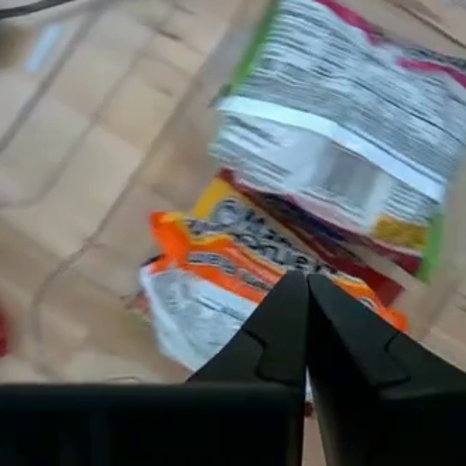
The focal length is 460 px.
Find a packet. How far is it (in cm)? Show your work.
Position in the image: (356, 110)
Edge pixels: (242, 69), (454, 174)
Span in pixels = √((454 - 242)² + (174 - 69)²) = 237 px
Actual span ≈ 11.6 cm
Depth = focal length · actual span / span in pixels = 460 · 11.6 / 237 = 22.5 cm
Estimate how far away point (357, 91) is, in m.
0.213
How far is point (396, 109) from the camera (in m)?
0.217
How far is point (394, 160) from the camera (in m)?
0.217
